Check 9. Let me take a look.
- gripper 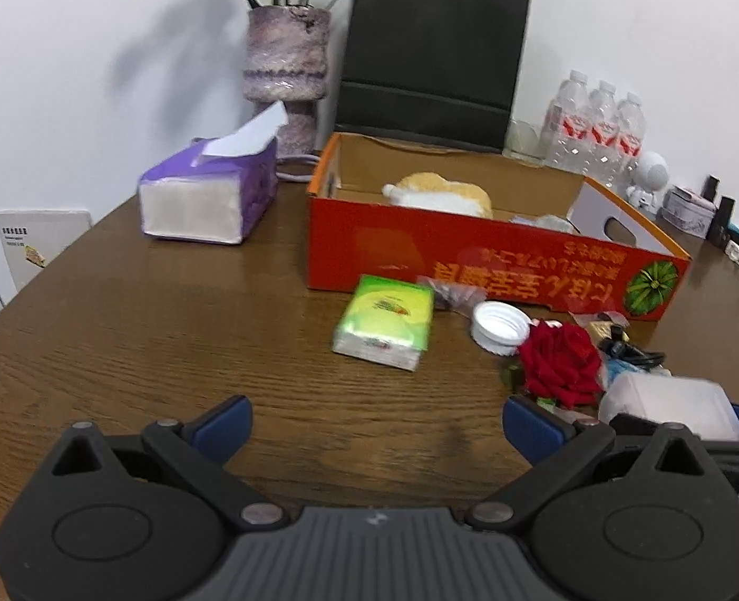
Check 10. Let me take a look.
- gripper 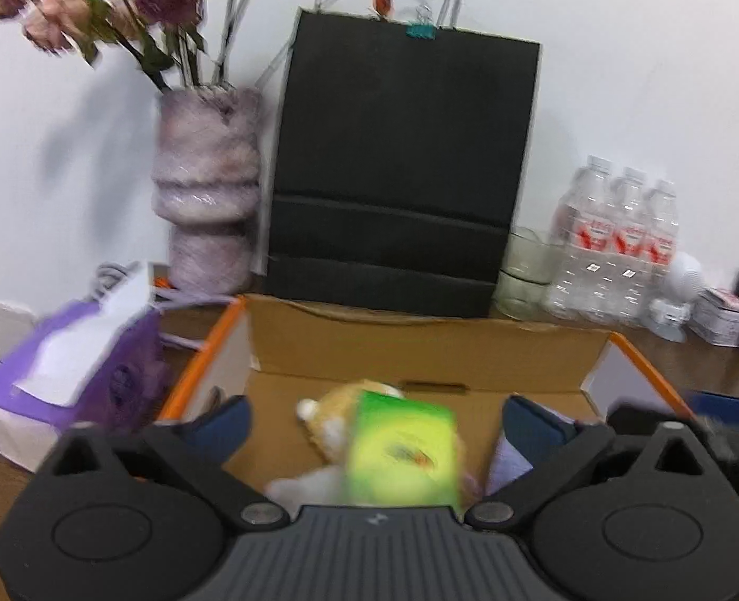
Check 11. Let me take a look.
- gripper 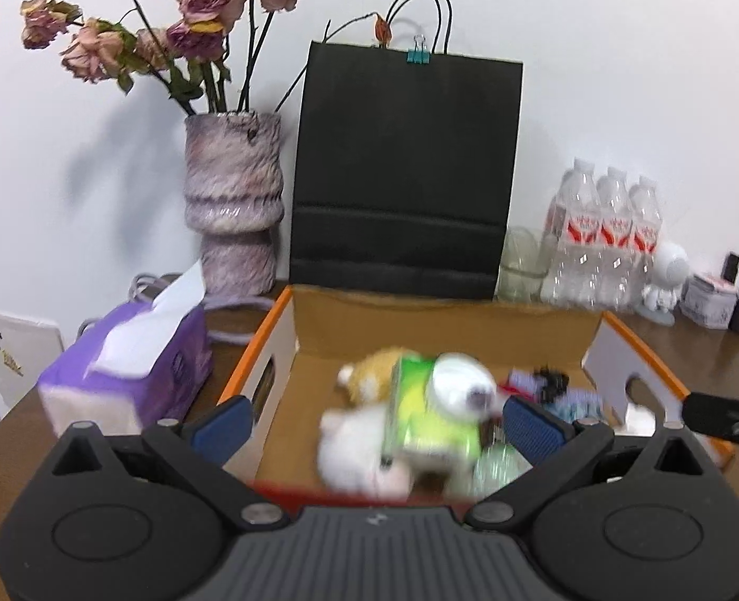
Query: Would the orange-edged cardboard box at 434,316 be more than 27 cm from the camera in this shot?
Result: Yes.
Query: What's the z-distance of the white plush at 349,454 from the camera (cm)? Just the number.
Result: 20.4
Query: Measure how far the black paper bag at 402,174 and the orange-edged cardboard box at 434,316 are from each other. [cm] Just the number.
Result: 17.6
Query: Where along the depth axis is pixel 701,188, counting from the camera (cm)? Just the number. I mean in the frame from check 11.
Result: 50.9
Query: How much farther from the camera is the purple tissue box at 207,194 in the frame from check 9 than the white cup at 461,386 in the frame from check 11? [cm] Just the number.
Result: 9.2
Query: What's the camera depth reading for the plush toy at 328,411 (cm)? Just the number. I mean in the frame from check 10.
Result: 23.1
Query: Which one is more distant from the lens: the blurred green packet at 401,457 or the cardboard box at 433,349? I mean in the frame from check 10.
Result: cardboard box
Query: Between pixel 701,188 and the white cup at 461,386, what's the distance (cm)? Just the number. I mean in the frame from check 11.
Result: 68.2
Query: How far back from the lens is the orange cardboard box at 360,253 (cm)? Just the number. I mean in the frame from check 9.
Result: 26.5
